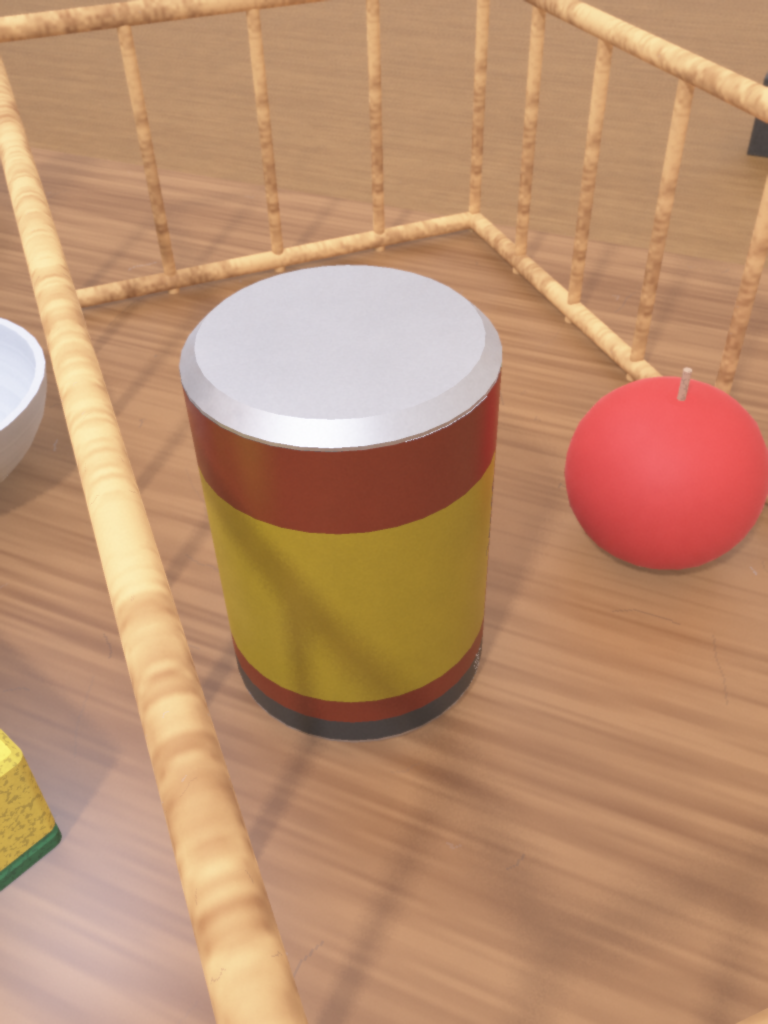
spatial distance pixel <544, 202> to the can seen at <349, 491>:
249 cm
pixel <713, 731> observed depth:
26 cm
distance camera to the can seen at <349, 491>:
20 cm
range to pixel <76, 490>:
35 cm
